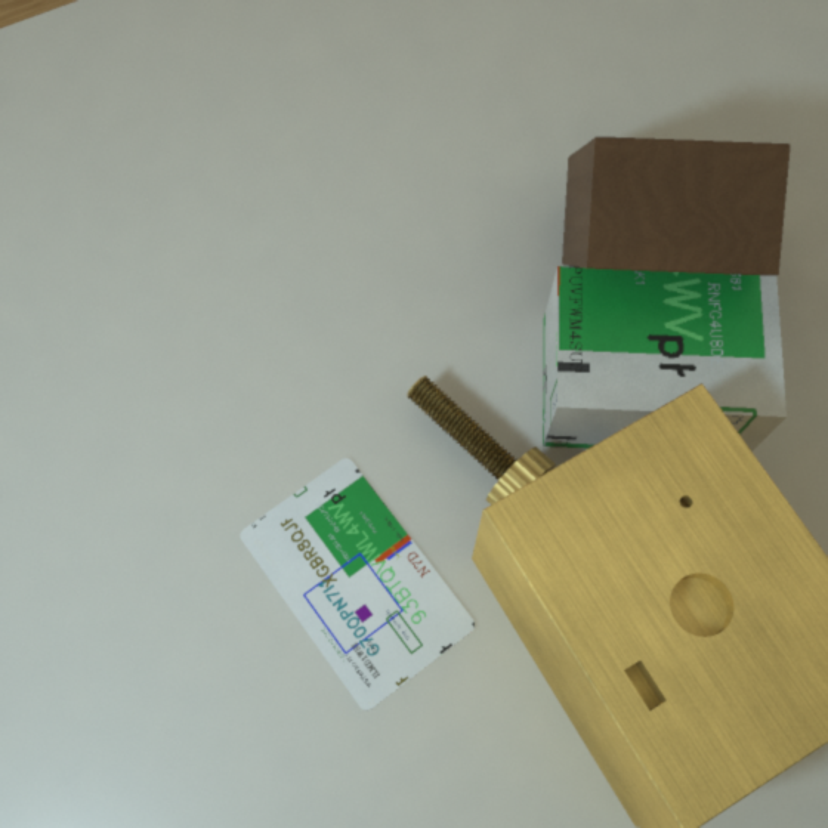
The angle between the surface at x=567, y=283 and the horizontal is 0 deg.
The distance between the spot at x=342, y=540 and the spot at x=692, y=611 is 0.143 m.
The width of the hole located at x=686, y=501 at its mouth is 0.004 m.
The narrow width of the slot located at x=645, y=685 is 0.006 m.
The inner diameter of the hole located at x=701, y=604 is 0.020 m.
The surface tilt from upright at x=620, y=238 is 62 deg.
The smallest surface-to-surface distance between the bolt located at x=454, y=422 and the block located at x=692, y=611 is 0.005 m.
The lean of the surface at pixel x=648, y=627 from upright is 90 deg.
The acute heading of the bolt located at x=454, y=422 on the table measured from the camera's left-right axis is 45 deg.
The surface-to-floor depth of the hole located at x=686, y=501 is 0.008 m.
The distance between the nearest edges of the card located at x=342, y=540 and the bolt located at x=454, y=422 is 0.033 m.
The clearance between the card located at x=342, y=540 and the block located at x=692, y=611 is 0.012 m.
